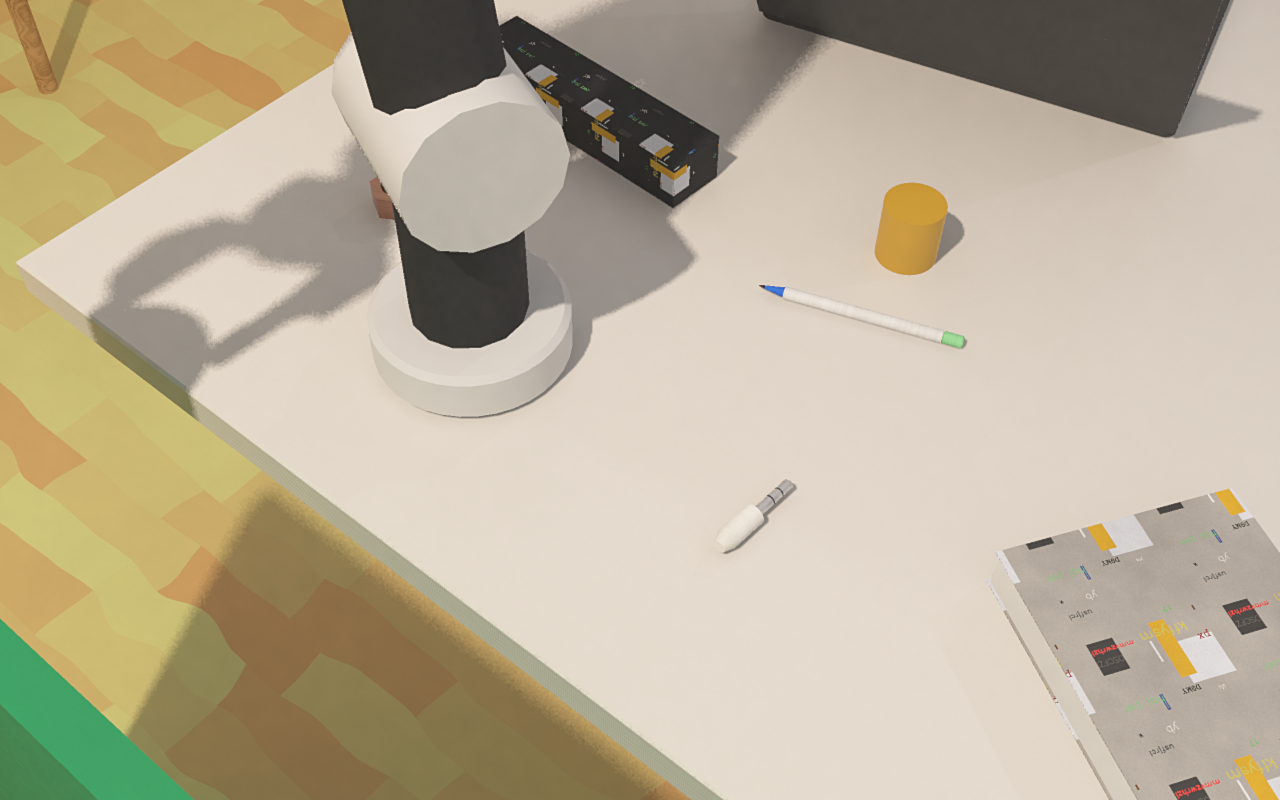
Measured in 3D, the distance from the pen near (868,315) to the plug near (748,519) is 18.1 cm.
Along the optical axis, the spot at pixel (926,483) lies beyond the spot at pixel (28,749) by 29.6 cm.
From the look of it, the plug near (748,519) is 78.3 cm from the camera.
